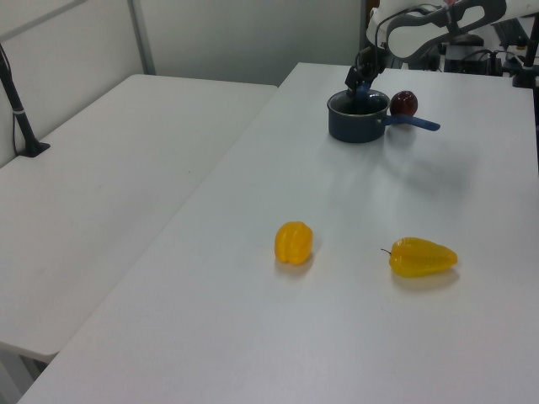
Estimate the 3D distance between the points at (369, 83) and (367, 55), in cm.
14.6
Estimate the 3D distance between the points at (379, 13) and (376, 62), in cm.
12.6
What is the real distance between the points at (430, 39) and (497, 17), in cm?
13.1
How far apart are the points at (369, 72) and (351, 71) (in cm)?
5.1
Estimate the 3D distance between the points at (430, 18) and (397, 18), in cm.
14.3
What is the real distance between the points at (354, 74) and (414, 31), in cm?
25.2
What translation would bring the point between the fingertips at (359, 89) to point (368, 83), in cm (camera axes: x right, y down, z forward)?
2.8, -1.9, 1.2
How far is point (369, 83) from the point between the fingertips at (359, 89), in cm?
3.6
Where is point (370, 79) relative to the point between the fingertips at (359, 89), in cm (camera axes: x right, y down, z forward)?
3.0, -2.8, 0.0
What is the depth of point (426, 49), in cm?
107.9
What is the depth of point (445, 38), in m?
1.043
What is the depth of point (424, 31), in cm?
105.6
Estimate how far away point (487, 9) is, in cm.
97.1
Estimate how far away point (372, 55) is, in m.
1.270
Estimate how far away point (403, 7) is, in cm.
114.5
